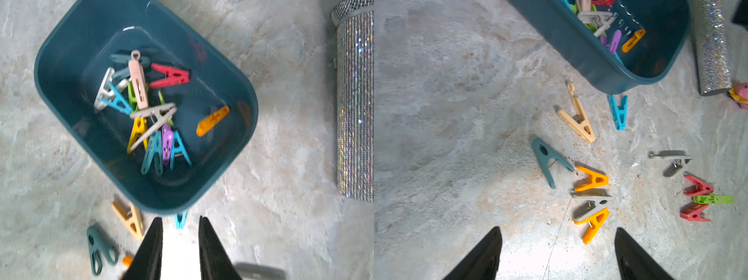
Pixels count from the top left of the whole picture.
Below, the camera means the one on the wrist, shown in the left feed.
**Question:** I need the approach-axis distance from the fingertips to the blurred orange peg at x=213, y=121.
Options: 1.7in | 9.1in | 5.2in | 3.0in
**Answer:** 5.2in

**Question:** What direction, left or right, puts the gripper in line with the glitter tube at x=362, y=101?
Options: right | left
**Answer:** right

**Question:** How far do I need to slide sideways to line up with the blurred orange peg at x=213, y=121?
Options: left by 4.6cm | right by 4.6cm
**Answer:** right by 4.6cm

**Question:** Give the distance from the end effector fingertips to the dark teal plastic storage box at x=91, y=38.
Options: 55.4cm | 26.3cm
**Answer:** 26.3cm

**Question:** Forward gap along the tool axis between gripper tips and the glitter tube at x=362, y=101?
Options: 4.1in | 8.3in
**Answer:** 4.1in

